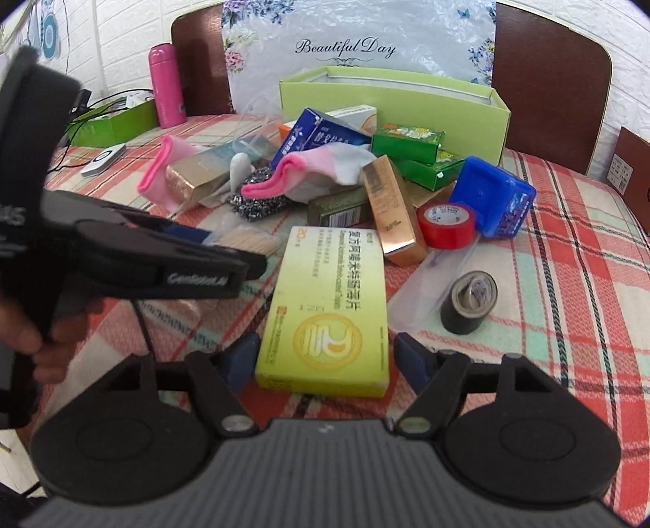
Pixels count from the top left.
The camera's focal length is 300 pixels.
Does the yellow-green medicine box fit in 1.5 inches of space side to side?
Nope.
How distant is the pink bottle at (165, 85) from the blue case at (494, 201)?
From the blue case to the pink bottle it is 25 inches.
